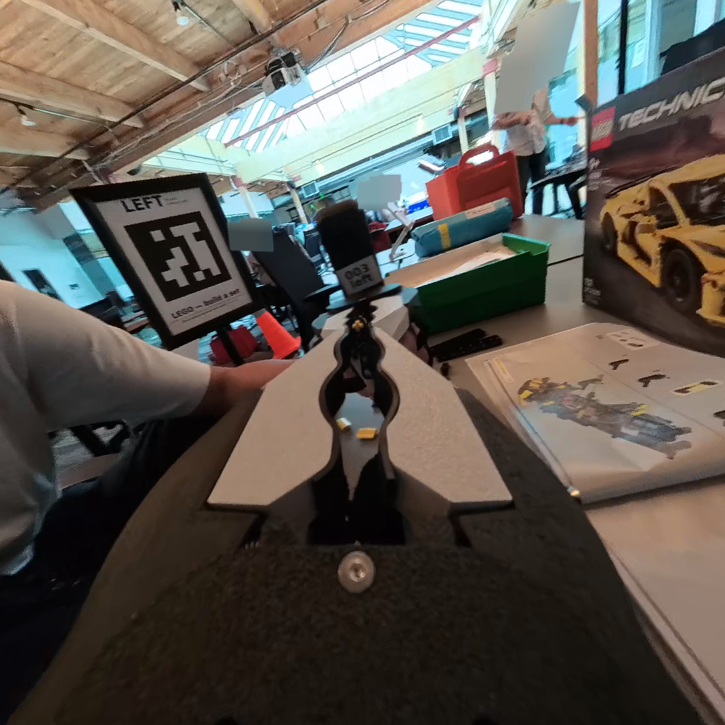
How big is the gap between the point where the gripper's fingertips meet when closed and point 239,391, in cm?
36.1

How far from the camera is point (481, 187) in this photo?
49.30 inches

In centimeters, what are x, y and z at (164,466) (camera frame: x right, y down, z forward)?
(-25.9, 13.6, 39.8)

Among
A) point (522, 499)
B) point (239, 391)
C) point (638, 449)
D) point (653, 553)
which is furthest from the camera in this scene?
point (239, 391)

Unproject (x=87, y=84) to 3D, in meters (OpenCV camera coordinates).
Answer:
(-3.449, -3.482, 3.809)

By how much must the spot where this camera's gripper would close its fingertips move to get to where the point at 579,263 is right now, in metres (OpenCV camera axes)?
(0.472, -0.200, 0.508)

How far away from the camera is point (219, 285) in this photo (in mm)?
703

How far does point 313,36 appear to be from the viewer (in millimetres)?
4005

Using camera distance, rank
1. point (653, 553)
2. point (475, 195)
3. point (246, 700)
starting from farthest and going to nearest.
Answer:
point (475, 195) > point (653, 553) > point (246, 700)

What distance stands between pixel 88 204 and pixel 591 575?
2.543 feet

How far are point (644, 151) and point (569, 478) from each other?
36.0 centimetres

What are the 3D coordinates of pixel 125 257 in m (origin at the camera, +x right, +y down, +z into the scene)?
(-0.450, -0.199, 0.577)

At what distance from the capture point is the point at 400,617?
1.75 inches

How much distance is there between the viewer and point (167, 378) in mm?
400

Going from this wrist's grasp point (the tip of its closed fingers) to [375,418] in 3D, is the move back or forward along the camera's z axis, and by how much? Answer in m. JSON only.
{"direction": "forward", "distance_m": 0.260}

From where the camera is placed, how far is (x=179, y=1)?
121.79 inches

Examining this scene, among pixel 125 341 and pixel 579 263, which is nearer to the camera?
pixel 125 341

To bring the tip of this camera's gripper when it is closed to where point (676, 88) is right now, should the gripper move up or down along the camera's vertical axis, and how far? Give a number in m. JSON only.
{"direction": "up", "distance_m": 0.240}

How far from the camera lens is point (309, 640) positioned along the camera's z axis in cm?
4.3

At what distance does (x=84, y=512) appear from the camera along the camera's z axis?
35.0 cm

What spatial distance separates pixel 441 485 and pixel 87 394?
1.432 feet

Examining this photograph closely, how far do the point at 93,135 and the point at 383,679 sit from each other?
7025 millimetres

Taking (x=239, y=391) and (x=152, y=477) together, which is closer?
(x=152, y=477)

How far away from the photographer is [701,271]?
0.301 metres

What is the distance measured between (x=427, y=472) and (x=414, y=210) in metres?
4.616

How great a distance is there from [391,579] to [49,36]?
5409 mm

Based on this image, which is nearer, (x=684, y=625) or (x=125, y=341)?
(x=684, y=625)
